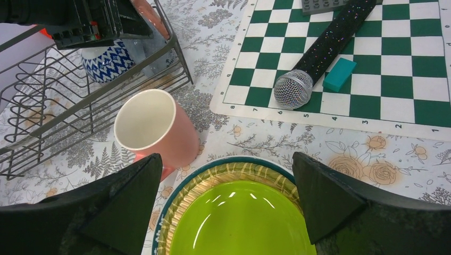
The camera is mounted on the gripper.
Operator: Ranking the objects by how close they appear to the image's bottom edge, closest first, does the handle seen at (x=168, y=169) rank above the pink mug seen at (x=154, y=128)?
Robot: Yes.
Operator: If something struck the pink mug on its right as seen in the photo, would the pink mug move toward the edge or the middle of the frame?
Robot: The edge.
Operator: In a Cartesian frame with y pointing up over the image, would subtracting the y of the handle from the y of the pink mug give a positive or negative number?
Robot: Positive.
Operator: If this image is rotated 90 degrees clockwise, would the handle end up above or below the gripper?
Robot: Above.
